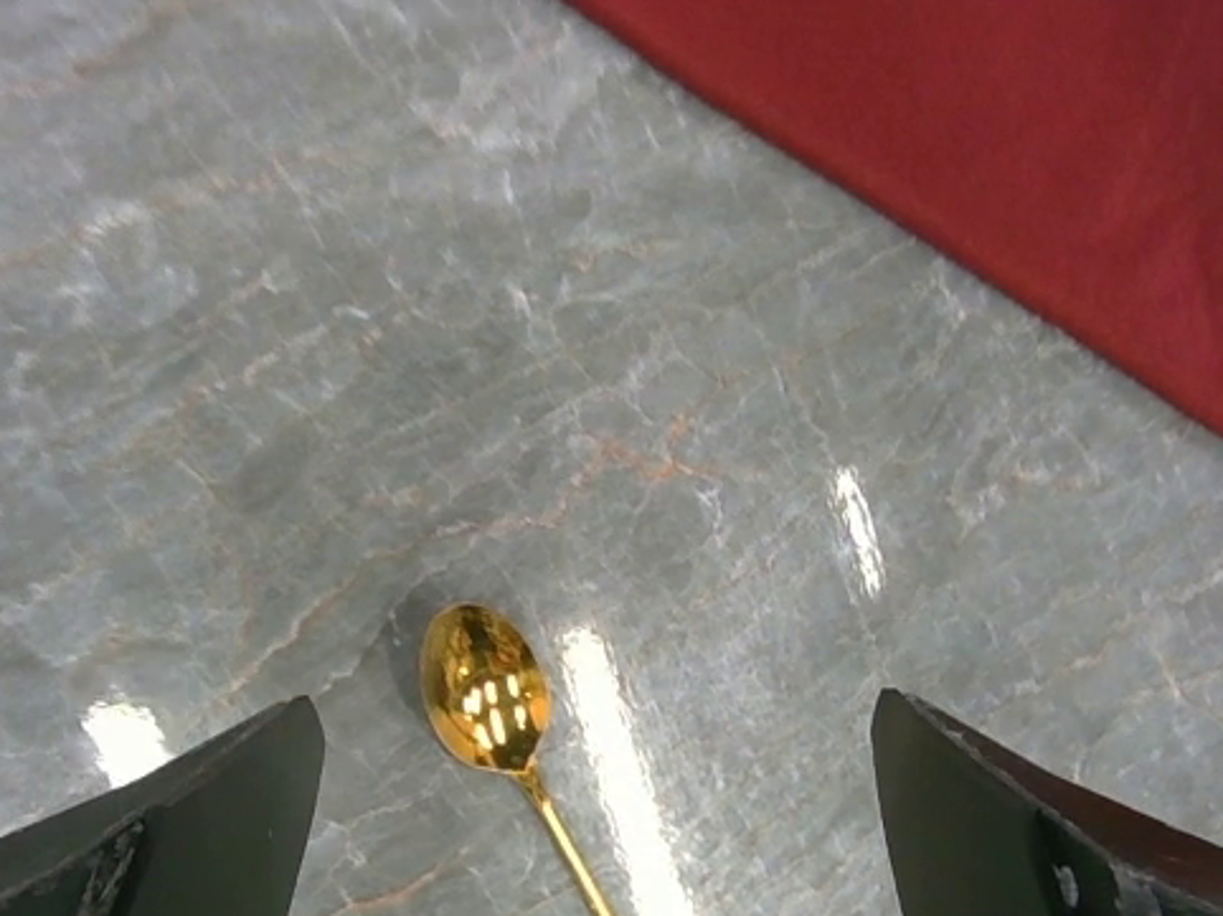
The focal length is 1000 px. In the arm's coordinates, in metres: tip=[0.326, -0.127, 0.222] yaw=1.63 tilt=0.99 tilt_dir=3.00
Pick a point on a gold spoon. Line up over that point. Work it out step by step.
Gold spoon: at (485, 696)
Going straight down, the gripper lands at: (439, 701)
Error right in the image ≈ 0.014 m
Error up in the image ≈ 0.002 m
Image right, in the arm's axes = (cos(yaw), sin(yaw)) = (cos(1.63), sin(1.63)) = (-0.059, 0.998)
Image up, in the arm's axes = (-sin(yaw), cos(yaw)) = (-0.998, -0.059)
Move = error right × image right + error up × image up = 0.014 × (-0.059, 0.998) + 0.002 × (-0.998, -0.059) = (-0.003, 0.014) m
New position = tip + move = (0.326, -0.127) + (-0.003, 0.014) = (0.323, -0.113) m
Length of the move = √((-0.003)² + 0.014²) = 0.014 m
Lined up before moving (within 0.02 m)? 0.014 < 0.02, so yes
